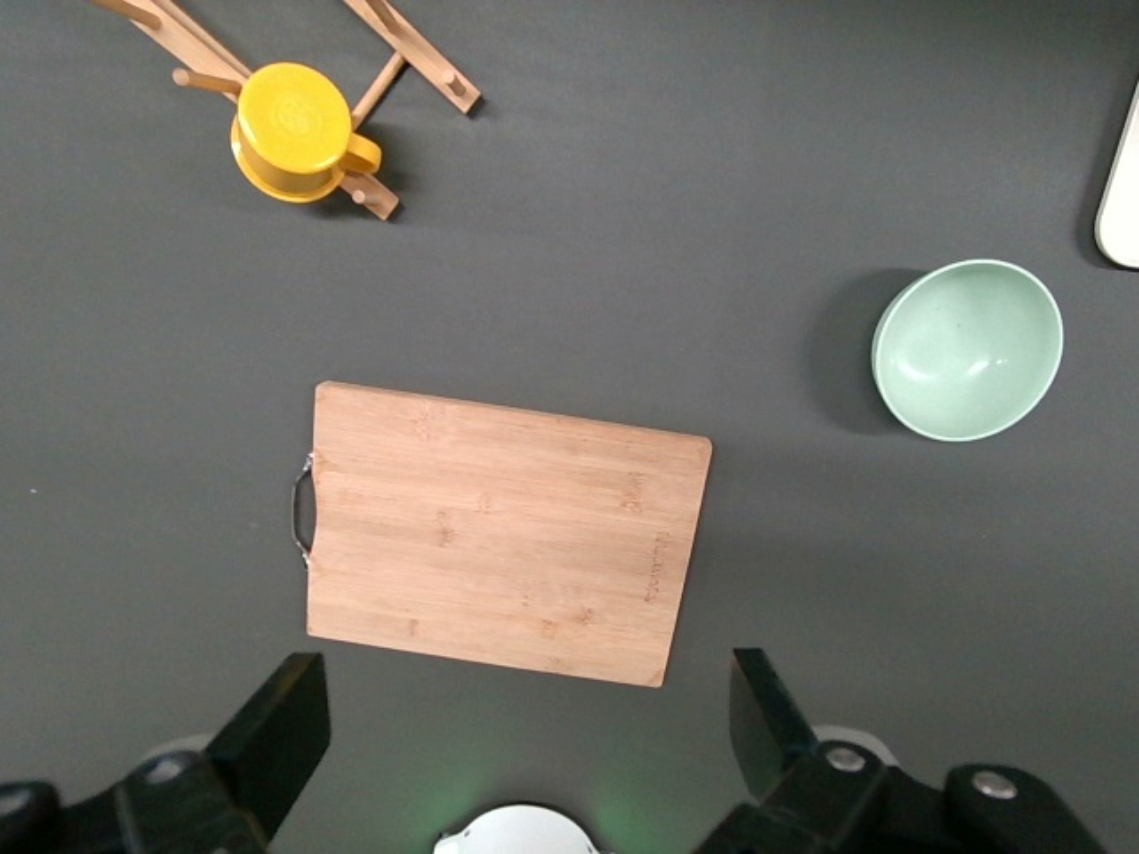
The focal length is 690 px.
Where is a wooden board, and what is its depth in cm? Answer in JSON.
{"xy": [495, 534], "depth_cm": 59.5}
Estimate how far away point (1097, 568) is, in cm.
59.9
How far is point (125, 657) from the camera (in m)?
0.656
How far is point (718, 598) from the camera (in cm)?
61.9
